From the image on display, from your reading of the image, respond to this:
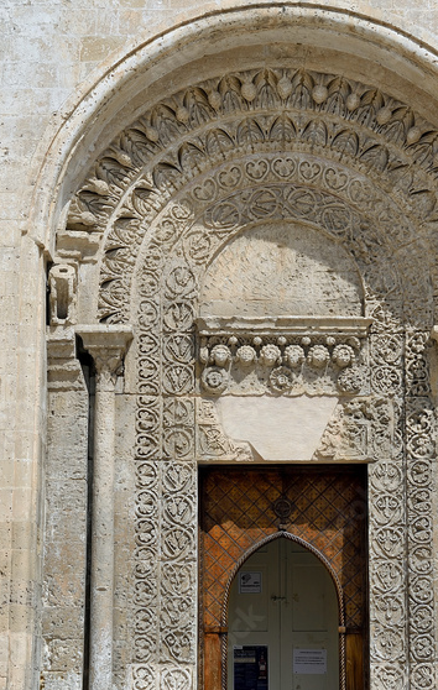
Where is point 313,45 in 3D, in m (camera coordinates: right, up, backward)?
(0.69, 2.19, -11.72)

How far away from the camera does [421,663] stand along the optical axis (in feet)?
37.1

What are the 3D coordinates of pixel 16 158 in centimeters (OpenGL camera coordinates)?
(-140, 129, -1119)

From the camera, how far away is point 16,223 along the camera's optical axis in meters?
11.1

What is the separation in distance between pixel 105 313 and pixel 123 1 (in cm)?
222

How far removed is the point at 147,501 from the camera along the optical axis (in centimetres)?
1148

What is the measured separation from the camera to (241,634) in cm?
1277

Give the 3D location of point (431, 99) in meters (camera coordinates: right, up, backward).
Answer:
(1.55, 1.79, -11.71)

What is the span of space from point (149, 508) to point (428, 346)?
2.32 metres

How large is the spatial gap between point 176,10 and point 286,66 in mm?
988

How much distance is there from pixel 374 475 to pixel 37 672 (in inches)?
106

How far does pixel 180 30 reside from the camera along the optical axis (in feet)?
37.2

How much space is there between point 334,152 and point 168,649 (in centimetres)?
378

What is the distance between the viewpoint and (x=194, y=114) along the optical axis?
39.0 ft

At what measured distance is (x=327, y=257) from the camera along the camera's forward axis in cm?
1193

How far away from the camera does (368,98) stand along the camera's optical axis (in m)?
11.9

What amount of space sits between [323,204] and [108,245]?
1628 mm

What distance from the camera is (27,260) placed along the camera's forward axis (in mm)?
11083
